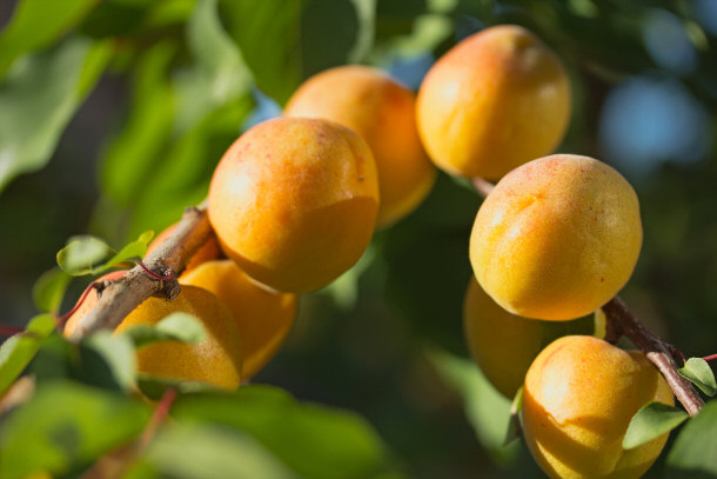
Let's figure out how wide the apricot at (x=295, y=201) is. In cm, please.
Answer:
4.5 cm
